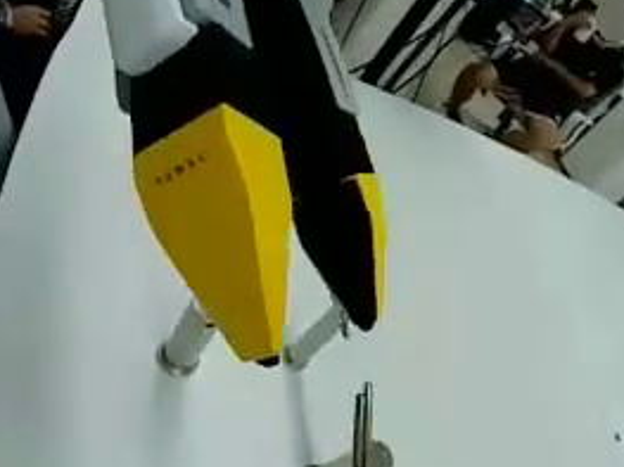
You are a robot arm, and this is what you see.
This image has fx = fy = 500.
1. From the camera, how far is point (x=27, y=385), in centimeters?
about 21.9cm
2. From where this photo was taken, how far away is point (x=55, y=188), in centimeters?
about 30.1cm
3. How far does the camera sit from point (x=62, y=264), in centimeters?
about 27.3cm
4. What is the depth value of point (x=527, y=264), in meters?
about 0.554m
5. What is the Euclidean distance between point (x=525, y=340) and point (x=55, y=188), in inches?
about 17.1in
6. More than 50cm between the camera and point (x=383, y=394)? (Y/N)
N
